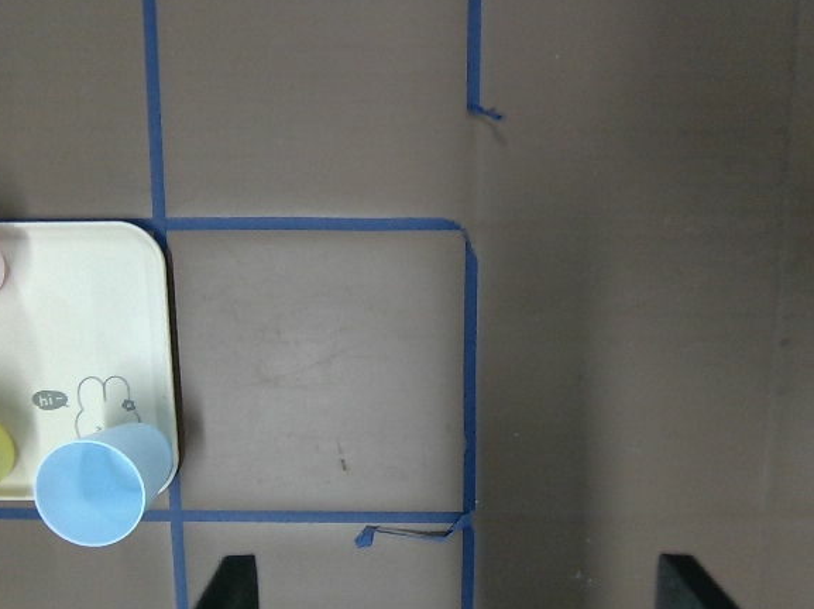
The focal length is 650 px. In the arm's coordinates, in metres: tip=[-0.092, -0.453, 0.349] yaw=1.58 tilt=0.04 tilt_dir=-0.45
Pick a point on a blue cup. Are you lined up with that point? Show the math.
Blue cup: at (96, 484)
Where the gripper would land: (437, 340)
Gap right in the picture: about -0.263 m
Gap up in the picture: about -0.105 m
Picture right, in the arm's axes = (cos(yaw), sin(yaw)) = (cos(1.58), sin(1.58)) = (-0.009, 1.000)
Picture up, in the arm's axes = (-sin(yaw), cos(yaw)) = (-1.000, -0.009)
Move = gap right * picture right + gap up * picture up = -0.263 * (-0.009, 1.000) + (-0.105) * (-1.000, -0.009) = (0.107, -0.262) m
Goal = tip + move = (-0.092, -0.453) + (0.107, -0.262) = (0.015, -0.715) m
Length of the move = sqrt(0.107^2 + (-0.262)^2) = 0.283 m
Lined up (within 0.02 m)? 0.283 >= 0.02, so no
